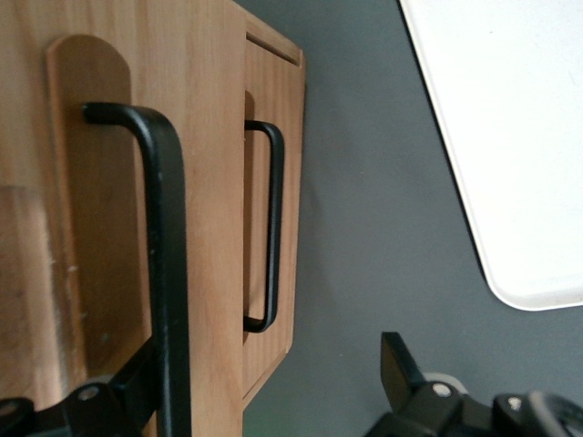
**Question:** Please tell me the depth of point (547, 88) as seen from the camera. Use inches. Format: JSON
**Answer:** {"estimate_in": 11.5}

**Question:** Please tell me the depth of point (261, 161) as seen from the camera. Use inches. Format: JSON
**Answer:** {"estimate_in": 11.4}

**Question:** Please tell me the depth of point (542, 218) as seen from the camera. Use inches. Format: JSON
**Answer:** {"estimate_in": 12.1}

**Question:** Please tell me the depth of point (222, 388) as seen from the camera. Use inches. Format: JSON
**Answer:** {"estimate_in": 8.6}

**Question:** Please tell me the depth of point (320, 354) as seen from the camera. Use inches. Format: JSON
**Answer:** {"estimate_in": 16.4}

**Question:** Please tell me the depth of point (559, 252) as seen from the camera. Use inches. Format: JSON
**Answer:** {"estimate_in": 12.1}

